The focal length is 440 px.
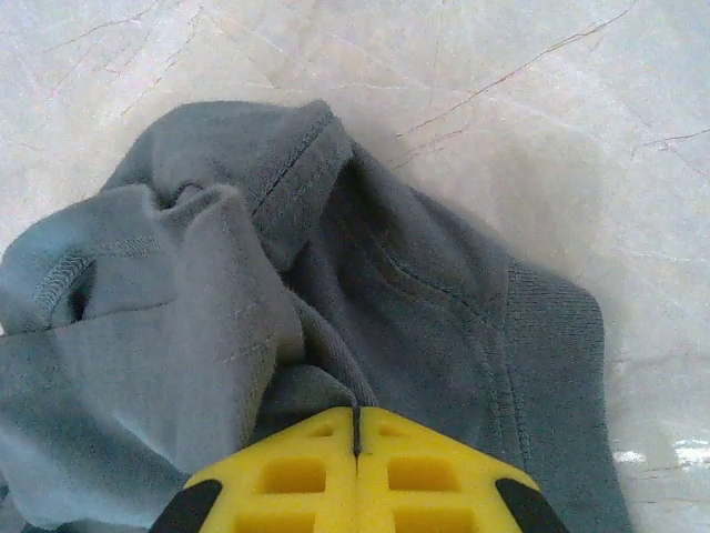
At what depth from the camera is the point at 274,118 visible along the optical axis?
0.372 feet

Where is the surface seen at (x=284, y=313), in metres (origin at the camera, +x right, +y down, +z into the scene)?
(-0.014, 0.009, 0.091)

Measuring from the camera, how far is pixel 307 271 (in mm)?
126

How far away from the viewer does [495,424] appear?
126 mm

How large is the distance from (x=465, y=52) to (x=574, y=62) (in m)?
0.03

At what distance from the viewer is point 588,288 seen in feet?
0.39

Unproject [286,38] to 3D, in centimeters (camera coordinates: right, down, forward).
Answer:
(-2.0, -7.3, 13.8)

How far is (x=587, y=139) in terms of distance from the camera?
4.44 inches

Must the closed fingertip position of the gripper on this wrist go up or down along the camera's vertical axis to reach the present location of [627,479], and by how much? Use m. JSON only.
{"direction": "down", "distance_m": 0.026}

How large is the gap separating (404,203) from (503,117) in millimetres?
36

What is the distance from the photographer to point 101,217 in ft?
0.37

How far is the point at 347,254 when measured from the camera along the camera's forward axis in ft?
0.43

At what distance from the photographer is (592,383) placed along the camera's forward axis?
0.396 feet

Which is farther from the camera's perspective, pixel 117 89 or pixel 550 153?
pixel 117 89

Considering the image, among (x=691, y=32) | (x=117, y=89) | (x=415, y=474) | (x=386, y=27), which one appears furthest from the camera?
(x=117, y=89)

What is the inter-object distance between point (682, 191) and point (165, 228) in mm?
125

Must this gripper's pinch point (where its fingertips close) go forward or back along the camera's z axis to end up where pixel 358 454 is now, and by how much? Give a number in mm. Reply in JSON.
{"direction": "back", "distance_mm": 22}

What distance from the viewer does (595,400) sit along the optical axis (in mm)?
121

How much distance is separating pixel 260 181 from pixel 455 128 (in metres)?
0.06

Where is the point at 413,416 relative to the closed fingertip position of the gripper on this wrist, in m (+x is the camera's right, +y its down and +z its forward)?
(0.017, 0.008, 0.032)

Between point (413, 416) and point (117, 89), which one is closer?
point (413, 416)

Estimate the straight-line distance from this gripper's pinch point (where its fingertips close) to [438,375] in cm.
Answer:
4.3

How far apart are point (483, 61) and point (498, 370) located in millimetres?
86

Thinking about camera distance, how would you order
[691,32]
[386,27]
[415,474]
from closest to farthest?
[415,474], [691,32], [386,27]

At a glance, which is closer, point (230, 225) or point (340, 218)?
point (230, 225)

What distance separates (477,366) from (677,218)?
0.06m

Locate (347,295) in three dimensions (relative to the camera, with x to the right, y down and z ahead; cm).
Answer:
(-0.1, 0.8, 13.1)
